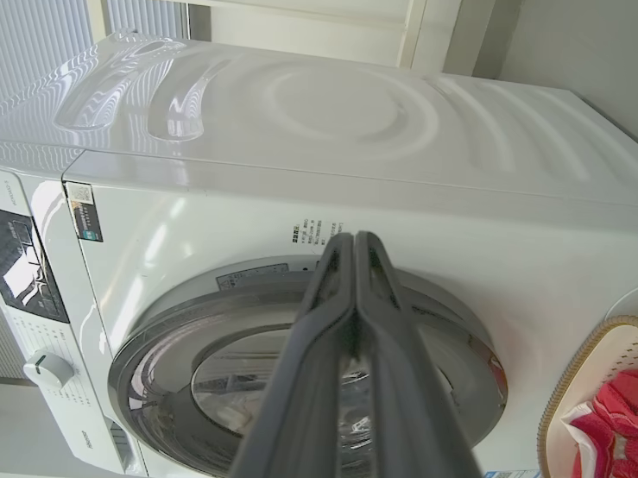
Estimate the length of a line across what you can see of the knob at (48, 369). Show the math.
Real size ≈ 5.6 cm
Opposite edges: (33, 355), (64, 384)
Apparent size = sqrt((64 - 33)^2 + (384 - 355)^2) = 42 px
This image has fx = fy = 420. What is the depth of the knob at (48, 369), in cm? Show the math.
Distance = focal length * real size / apparent size = 420 * 5.6 / 42 = 56.0 cm
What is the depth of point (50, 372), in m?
0.54
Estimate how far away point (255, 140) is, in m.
0.49
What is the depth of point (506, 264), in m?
0.46
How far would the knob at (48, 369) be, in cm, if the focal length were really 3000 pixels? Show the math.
Distance = focal length * real size / apparent size = 3000 * 5.6 / 42 = 400.0 cm
